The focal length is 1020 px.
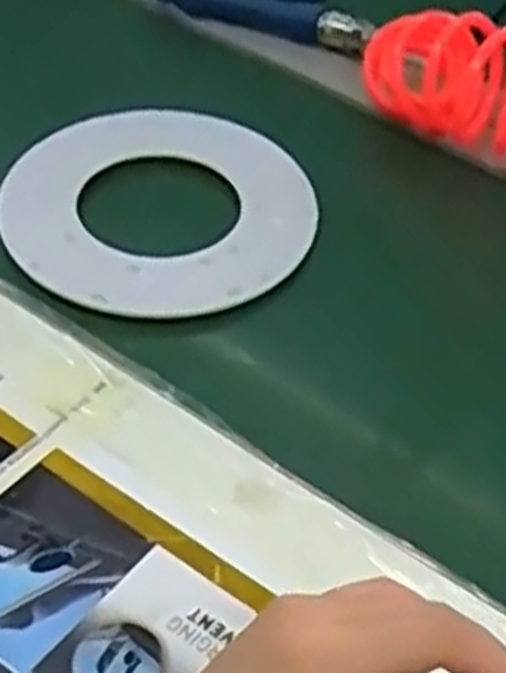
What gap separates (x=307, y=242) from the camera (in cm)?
64.5

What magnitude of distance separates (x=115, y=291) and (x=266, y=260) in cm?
9.4

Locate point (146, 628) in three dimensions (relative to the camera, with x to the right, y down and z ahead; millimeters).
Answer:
(-49, 133, 449)

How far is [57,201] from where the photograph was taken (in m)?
0.653

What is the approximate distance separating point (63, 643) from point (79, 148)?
35.6cm

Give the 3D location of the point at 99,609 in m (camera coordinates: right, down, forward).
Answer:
(-0.071, 0.125, 0.454)

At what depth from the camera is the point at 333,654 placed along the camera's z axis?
285mm

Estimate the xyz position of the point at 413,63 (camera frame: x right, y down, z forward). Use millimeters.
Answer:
(107, -177, 712)

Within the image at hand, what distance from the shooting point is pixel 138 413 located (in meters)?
0.543

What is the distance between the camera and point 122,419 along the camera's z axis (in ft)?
1.778

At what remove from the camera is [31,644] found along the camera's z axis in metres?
0.442

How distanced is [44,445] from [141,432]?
0.050 metres

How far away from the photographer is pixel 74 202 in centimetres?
65.8

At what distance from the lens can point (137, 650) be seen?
1.450ft

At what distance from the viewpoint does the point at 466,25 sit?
2.282ft
